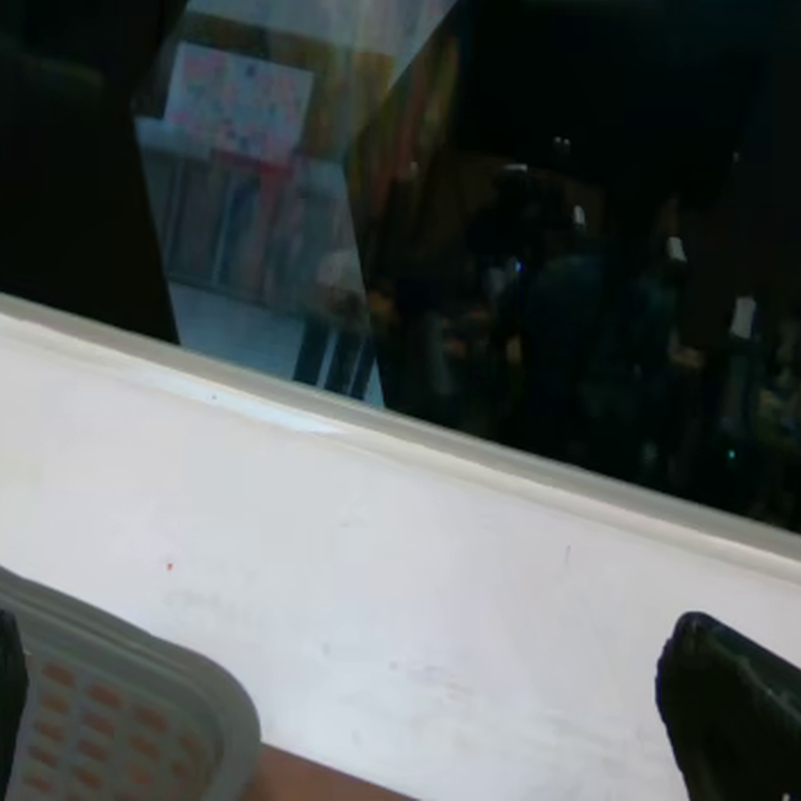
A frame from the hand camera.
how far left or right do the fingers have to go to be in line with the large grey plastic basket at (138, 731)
Estimate: 0.129 metres to the left.
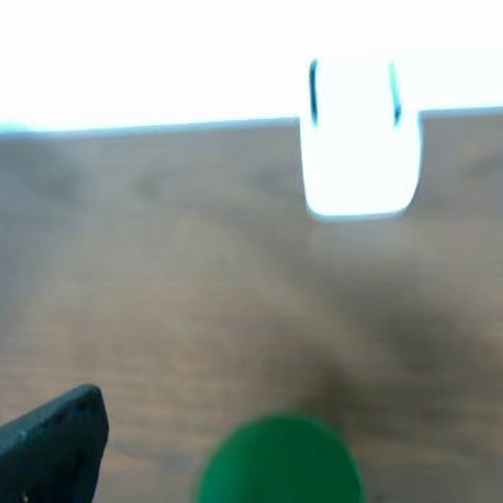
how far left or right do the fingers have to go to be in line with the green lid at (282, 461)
Estimate: 0.014 metres to the left.
